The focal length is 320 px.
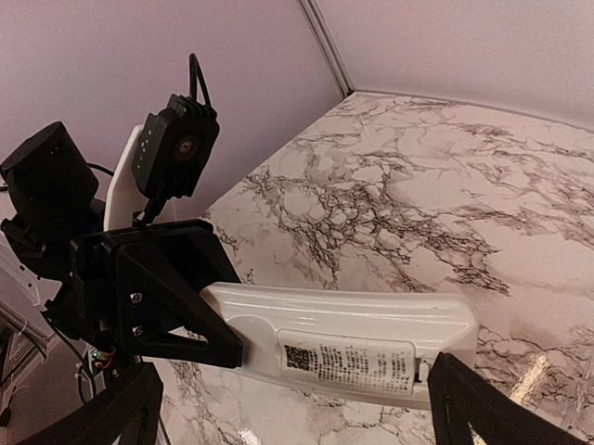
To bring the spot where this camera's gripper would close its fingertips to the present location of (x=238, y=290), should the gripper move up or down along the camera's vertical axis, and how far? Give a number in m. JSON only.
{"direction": "up", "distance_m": 0.019}

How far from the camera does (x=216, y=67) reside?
627 millimetres

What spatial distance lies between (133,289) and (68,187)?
0.100 meters

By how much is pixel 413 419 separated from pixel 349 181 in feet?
1.198

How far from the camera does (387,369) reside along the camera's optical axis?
0.104 meters

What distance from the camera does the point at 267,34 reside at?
26.02 inches

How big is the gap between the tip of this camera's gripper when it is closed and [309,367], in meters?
0.028

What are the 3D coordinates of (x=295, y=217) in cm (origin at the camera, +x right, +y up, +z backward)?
(0.9, 0.5, -50.2)

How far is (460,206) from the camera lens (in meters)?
0.366

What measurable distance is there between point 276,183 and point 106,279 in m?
0.465

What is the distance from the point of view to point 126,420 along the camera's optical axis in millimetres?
69

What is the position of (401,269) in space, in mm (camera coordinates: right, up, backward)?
(127, -56, -347)

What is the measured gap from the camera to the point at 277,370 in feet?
0.423

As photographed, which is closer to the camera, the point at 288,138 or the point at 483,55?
the point at 483,55

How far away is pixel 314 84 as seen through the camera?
776 mm

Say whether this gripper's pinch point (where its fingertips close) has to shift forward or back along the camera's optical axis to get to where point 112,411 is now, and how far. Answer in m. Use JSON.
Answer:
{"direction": "back", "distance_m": 0.031}

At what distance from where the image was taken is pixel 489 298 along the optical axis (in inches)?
10.60

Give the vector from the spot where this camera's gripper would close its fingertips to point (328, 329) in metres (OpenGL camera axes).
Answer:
(0.012, 0.010, -0.022)

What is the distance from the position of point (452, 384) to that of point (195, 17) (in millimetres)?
721

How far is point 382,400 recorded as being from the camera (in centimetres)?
10.8

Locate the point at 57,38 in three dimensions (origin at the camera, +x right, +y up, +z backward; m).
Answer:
(-0.440, 0.344, -0.424)

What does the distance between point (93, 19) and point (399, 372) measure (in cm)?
69.9

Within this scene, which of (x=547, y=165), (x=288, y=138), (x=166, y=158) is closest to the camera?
(x=166, y=158)

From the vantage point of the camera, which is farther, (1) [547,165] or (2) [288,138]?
(2) [288,138]

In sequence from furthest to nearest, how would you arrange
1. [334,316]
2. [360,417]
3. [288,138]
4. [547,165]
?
[288,138] → [547,165] → [360,417] → [334,316]

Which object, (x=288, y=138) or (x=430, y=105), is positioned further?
(x=288, y=138)

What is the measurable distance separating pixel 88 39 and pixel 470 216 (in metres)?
0.705
